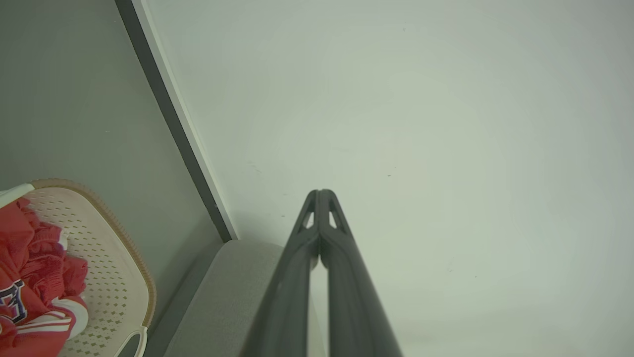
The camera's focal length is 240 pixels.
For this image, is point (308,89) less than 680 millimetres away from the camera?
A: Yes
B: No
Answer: A: Yes
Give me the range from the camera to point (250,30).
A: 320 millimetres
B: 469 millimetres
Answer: B: 469 millimetres
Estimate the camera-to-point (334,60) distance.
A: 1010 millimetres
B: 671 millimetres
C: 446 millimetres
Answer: C: 446 millimetres
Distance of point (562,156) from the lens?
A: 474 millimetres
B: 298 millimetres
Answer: A: 474 millimetres
